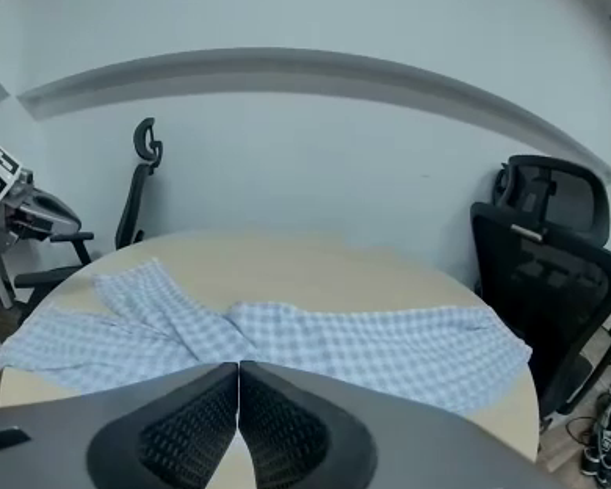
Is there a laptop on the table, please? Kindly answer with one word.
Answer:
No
Is the surface at column 278, row 297 in front of the surface at column 423, row 234, as seen from the camera? Answer yes or no.
Answer:
yes
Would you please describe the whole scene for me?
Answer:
A light blue and white checkered garment that looks like a pair of pants lies across a pale wooden table. Black office chairs stand to the left and right in front of a plain light-coloured wall. The dark jaws of a gripper are visible at the bottom, and part of another mechanical device shows at the left edge.
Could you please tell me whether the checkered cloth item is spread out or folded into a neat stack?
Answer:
Spread out, somewhat rumpled
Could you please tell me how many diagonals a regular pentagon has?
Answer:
A regular pentagon has five diagonals.
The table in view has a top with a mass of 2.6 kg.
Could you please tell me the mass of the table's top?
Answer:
The table's top has a mass of 2.6 kg.
